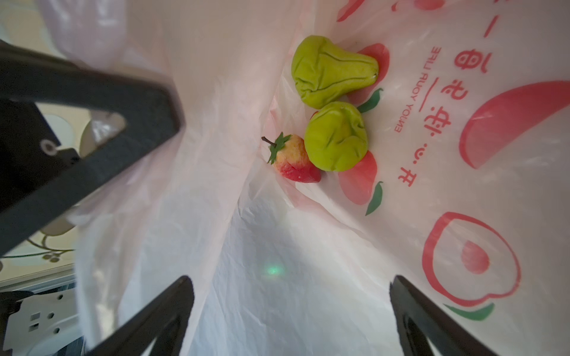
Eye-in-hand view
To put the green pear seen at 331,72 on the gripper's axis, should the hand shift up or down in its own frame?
up
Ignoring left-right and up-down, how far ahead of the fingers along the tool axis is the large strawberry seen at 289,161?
0.148 metres
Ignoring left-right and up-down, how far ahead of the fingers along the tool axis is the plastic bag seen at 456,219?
0.062 metres
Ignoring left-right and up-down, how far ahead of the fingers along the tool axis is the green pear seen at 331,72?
0.148 metres
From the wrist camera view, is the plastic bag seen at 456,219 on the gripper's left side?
no
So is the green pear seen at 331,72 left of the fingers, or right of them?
right
